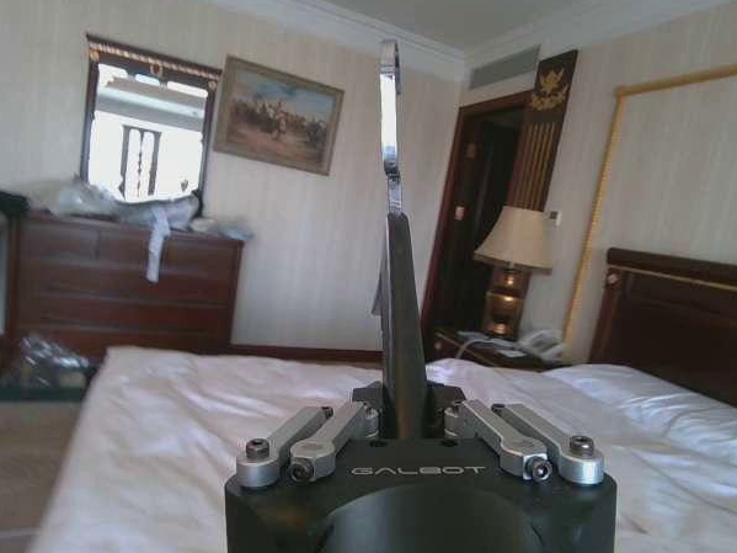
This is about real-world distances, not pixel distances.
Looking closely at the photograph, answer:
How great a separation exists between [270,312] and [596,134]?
2.385 meters

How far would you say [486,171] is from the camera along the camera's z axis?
3840 mm

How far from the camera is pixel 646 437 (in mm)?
1311

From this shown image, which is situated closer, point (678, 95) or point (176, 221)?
point (678, 95)

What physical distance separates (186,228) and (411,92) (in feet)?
6.427

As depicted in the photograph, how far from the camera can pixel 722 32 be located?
2021 mm

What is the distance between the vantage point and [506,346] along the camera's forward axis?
2504mm

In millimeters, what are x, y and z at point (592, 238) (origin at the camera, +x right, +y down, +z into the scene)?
(1166, -199, 2501)

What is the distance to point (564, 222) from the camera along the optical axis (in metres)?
2.704

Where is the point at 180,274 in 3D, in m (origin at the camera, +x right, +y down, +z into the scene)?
(-1.083, -0.014, 2.814)

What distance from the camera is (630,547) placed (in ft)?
2.868

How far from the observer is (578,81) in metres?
2.722

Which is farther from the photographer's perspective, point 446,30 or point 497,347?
point 446,30

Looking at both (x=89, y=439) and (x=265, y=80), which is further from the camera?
(x=265, y=80)

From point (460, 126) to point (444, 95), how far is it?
270mm

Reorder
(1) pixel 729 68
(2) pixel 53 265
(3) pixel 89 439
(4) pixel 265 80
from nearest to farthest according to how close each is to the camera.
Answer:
(3) pixel 89 439
(1) pixel 729 68
(2) pixel 53 265
(4) pixel 265 80

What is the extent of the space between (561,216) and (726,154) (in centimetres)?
87.6

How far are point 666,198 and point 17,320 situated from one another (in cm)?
325.2

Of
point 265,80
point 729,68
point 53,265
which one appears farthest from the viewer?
point 265,80

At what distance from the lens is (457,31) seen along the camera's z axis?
341.0cm

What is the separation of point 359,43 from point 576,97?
158.3 centimetres

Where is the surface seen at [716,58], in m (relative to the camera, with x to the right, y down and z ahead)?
(1.473, -0.922, 2.028)

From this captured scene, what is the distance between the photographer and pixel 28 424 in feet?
6.970
